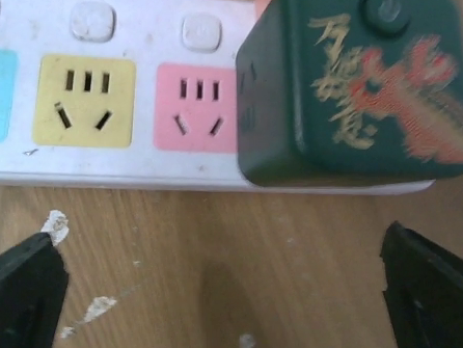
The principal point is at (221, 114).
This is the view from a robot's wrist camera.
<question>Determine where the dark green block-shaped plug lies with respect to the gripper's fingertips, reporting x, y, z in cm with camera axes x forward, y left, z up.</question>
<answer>[0.8, -3.3, 4.3]</answer>
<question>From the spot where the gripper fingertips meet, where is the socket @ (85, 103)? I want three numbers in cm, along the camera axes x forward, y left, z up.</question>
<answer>[5.0, 4.9, 3.7]</answer>
